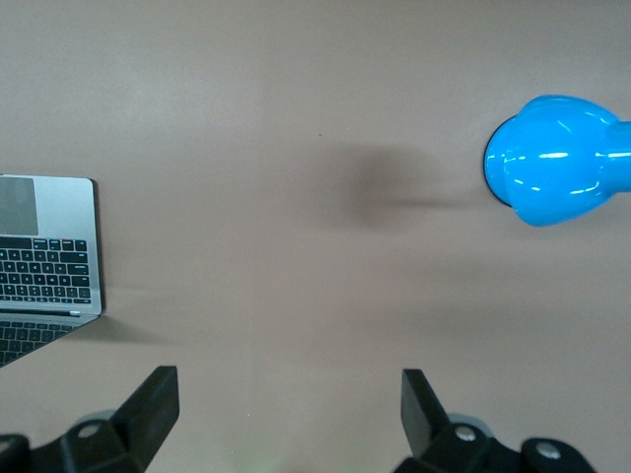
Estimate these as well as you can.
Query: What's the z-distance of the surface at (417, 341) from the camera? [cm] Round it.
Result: 61 centimetres
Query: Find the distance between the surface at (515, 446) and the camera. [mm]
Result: 647 millimetres
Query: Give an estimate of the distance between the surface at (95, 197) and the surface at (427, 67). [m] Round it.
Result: 0.51 metres
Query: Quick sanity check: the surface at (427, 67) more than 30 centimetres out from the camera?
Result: yes
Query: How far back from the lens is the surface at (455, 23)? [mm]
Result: 521 millimetres
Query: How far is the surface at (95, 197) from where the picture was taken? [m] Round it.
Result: 0.56 metres
